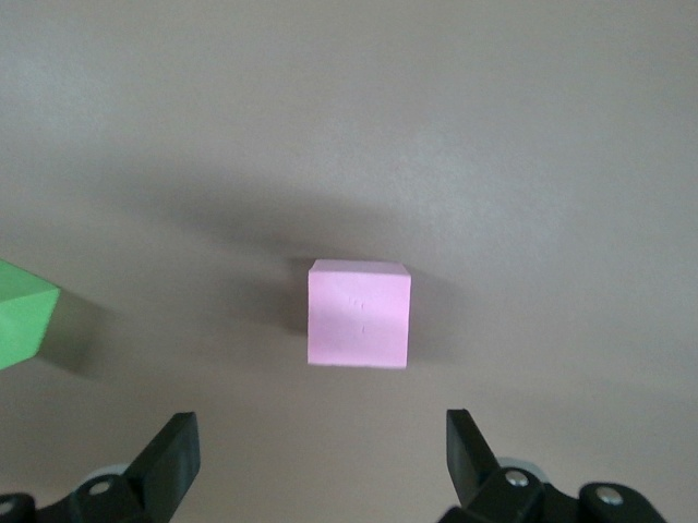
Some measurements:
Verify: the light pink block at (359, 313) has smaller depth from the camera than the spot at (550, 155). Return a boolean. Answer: True
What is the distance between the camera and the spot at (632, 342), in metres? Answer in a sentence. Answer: In this image, the depth of the spot at (632, 342) is roughly 0.322 metres.
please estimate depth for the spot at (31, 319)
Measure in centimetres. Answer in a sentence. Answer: The distance between the lens and the spot at (31, 319) is 30.8 centimetres.
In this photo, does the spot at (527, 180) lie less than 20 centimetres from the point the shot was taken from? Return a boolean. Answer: False
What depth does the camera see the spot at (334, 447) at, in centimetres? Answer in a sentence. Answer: The distance between the lens and the spot at (334, 447) is 33.8 centimetres.
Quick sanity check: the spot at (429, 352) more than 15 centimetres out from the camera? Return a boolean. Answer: True
